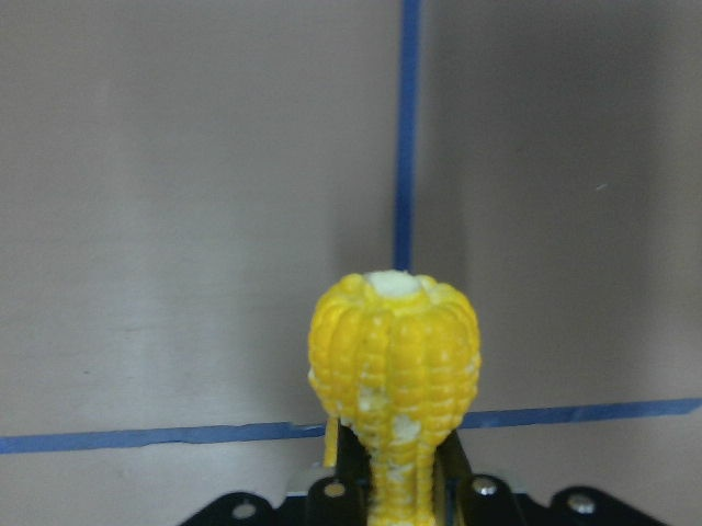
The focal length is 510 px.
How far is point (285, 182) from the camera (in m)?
0.28
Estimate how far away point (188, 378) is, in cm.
29.8
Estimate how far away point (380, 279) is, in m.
0.17
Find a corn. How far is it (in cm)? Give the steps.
Location: (396, 336)
Endpoints: (319, 398), (473, 398)
Span in the image = 473 - 319 = 154 px
Real span: about 4.8 cm
Depth = focal length * real span / span in the image = 510 * 4.8 / 154 = 15.9 cm
